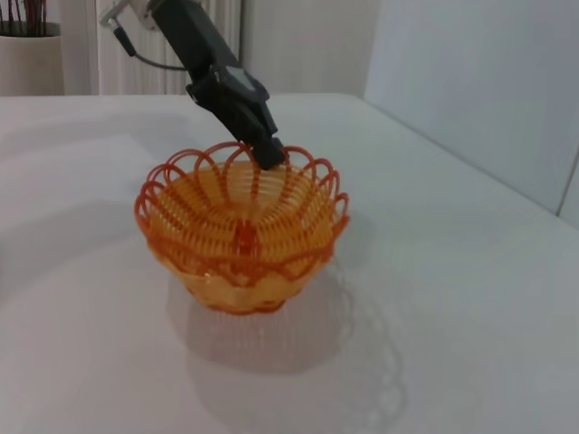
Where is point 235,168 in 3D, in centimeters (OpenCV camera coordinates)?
(-4.3, -3.8, 48.4)

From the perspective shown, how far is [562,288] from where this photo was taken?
475mm

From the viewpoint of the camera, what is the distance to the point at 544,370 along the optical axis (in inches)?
15.05

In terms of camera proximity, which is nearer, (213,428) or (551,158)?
(213,428)

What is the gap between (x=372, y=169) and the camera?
0.663 metres

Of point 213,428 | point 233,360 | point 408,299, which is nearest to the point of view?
point 213,428

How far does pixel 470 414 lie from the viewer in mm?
340

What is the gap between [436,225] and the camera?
1.814 feet

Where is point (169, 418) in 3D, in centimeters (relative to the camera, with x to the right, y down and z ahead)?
(-6.2, 10.4, 31.8)

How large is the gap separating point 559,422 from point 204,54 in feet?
1.124

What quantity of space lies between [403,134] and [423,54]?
0.106 meters

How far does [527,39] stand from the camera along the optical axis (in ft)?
2.038

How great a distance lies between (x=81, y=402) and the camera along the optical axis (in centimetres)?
32.3

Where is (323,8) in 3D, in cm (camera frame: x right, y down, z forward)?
(7.8, -48.3, 141.1)

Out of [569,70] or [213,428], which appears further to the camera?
[569,70]

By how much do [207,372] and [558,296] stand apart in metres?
0.278

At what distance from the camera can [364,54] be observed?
4.138 ft

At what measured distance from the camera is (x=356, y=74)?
4.266 ft

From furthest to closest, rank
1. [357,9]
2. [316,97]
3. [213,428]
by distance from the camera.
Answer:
[357,9]
[316,97]
[213,428]

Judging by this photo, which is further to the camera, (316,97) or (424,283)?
(316,97)

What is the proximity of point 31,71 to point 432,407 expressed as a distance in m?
2.186

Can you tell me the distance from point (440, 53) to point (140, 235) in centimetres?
45.7

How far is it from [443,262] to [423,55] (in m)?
0.384
